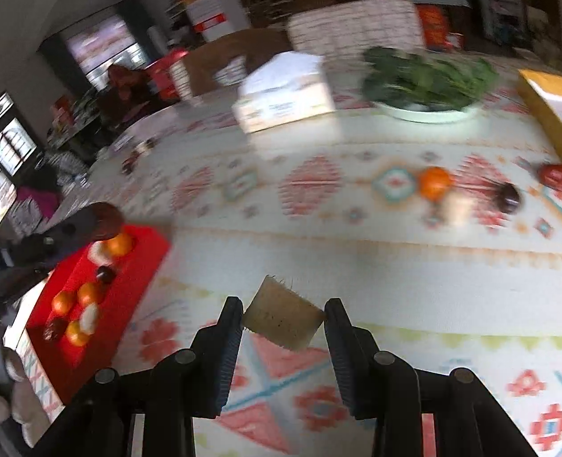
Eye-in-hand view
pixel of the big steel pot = Not found
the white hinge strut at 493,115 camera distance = Not in this picture
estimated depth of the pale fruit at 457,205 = 6.9 inches
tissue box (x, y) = 283,98
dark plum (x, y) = 508,196
